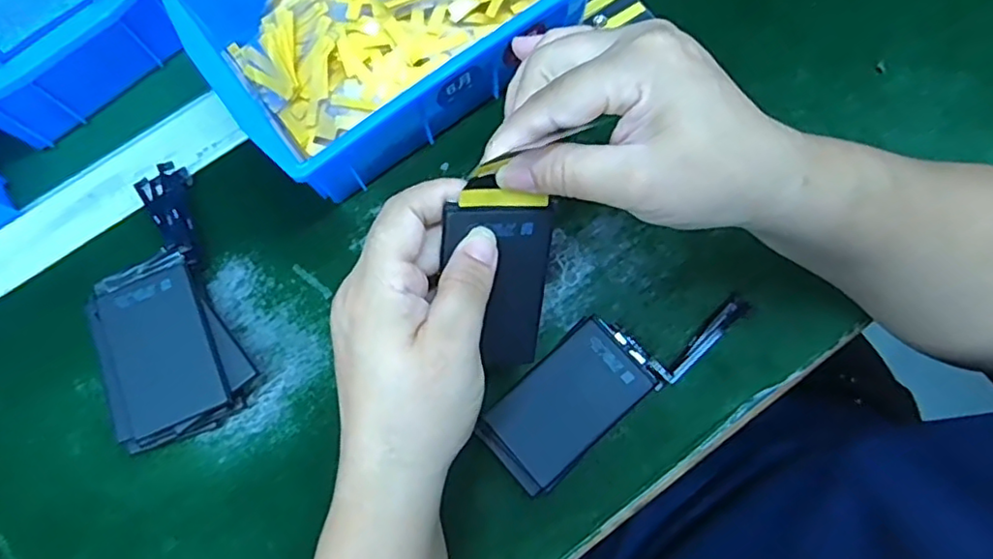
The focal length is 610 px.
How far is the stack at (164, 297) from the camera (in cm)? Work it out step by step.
Endpoints: (134, 184), (216, 428)
Physical size ≈ 13.7 cm
Size in pixels = √((216 − 134)² + (428 − 184)²) = 257 px
Distance = focal length × physical size / size in pixels = 610 × 13.7 / 257 = 32.5 cm
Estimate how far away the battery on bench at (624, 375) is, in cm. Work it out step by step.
Endpoints: (518, 483), (738, 297)
Physical size ≈ 14.9 cm
Size in pixels = √((738 − 518)² + (483 − 297)²) = 288 px
Distance = focal length × physical size / size in pixels = 610 × 14.9 / 288 = 31.6 cm
